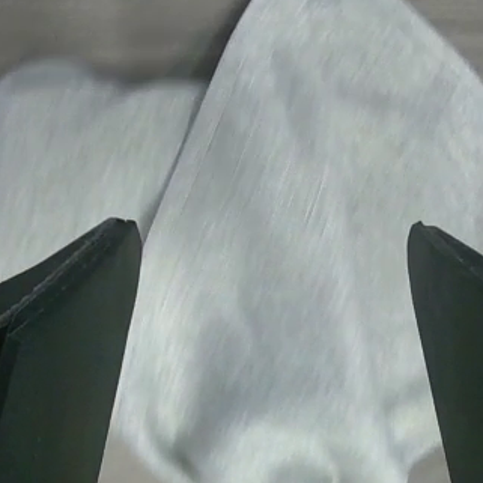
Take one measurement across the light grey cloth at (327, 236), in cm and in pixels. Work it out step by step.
Actual size ≈ 26.2 cm
Edge pixels: (164, 477), (453, 50)
Size in the image = √((453 - 164)² + (477 - 50)²) = 516 px
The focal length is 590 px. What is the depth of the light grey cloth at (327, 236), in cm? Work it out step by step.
Depth = focal length · actual size / size in the image = 590 · 26.2 / 516 = 30.0 cm
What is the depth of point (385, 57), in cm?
30.3
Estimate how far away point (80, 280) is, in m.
0.105
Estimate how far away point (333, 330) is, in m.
0.310
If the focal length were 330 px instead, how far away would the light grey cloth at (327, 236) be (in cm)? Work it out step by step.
Depth = focal length · actual size / size in the image = 330 · 26.2 / 516 = 16.8 cm
